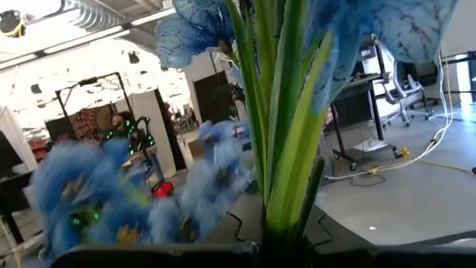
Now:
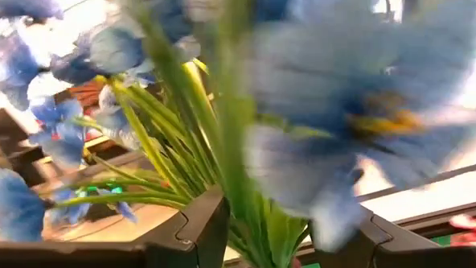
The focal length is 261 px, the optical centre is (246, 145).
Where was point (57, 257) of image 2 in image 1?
on the gripper
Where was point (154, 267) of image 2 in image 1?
on the gripper
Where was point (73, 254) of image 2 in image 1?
on the gripper
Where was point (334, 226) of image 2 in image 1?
moved
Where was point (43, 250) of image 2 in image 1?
on the gripper
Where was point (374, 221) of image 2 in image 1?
on the gripper
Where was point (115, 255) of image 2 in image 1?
on the gripper
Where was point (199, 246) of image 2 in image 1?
on the gripper
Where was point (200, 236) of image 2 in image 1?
on the gripper
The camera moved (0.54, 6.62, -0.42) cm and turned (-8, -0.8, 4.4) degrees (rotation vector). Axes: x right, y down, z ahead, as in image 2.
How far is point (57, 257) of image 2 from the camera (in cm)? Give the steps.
In image 1: it moves with the camera, so can't triangulate
Depth ≈ 3.7 cm
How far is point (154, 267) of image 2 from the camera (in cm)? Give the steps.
In image 1: it moves with the camera, so can't triangulate
Depth ≈ 3.9 cm
